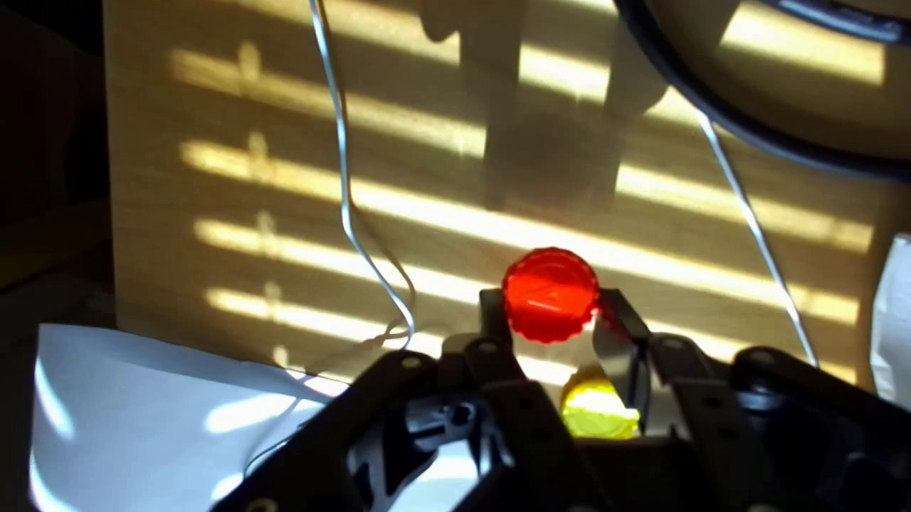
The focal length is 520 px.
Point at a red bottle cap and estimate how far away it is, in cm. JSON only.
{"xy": [550, 295], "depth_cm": 15.7}
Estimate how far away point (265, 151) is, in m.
0.177
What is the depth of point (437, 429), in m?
0.119
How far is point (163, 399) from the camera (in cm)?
19.9
